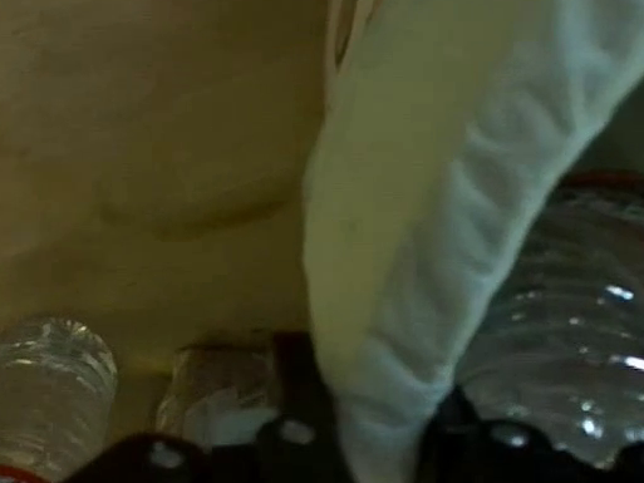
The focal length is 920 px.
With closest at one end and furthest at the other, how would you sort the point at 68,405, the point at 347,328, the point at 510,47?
the point at 510,47
the point at 347,328
the point at 68,405

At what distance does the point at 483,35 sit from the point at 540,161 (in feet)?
0.058

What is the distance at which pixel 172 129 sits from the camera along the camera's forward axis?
36.7 centimetres

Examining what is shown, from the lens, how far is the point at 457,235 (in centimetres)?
12.9

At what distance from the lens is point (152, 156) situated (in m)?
0.374

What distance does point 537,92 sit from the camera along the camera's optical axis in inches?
4.73

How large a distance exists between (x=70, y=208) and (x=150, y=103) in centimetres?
6.3

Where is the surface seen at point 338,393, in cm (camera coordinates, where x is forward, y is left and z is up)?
(14.3, -0.2, -2.3)

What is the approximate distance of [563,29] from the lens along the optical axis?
11.7cm

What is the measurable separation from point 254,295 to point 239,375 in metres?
0.037

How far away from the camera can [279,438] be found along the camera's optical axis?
5.01 inches

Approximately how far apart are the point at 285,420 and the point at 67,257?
29.3 centimetres

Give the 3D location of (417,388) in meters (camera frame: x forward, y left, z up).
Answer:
(0.141, -0.014, -0.022)

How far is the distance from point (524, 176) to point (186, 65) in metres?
0.246

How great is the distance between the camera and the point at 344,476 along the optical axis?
0.117m

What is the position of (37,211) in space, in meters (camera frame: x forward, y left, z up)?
(0.388, 0.124, 0.013)

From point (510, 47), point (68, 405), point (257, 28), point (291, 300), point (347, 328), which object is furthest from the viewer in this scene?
point (291, 300)

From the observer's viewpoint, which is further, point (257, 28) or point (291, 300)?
point (291, 300)

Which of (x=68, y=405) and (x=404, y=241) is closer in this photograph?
(x=404, y=241)

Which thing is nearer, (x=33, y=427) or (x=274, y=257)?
(x=33, y=427)

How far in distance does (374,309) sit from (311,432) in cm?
2.1

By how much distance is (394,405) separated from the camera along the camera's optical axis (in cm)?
14.1

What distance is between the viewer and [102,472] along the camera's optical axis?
0.371 ft
